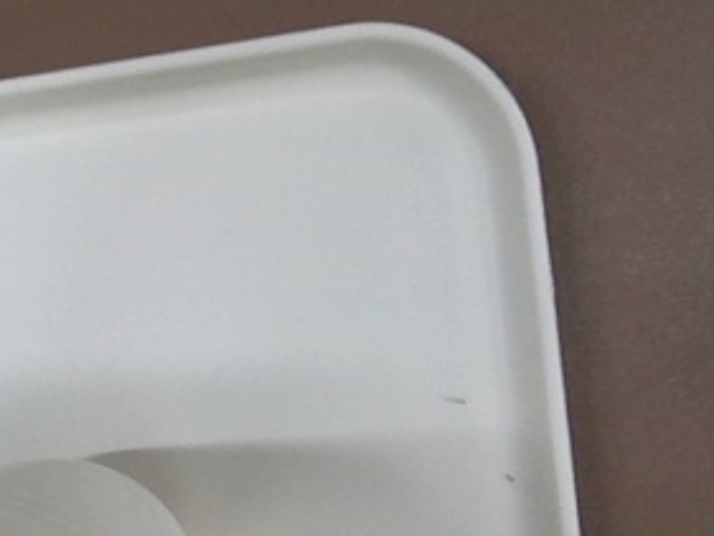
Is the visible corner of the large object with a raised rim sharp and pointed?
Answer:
No, the corner is rounded.
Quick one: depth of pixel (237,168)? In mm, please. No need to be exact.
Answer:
Approx. 210 mm.
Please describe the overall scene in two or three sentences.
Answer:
The photograph shows part of a pale, tray-like object with a raised rim, set against a plain brown surface. Two small dark marks appear on the right side of its interior. At the lower left, a pale, curved shape is partly visible, with a shadowed area beside it.
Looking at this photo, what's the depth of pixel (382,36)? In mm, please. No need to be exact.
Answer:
Approx. 201 mm.
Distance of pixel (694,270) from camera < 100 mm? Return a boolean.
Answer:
False
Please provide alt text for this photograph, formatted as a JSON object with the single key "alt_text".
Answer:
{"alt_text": "Close view of the rounded corner of a white tray with two small dark marks, resting on a brown surface."}
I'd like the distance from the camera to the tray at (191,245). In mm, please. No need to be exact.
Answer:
Approx. 209 mm.
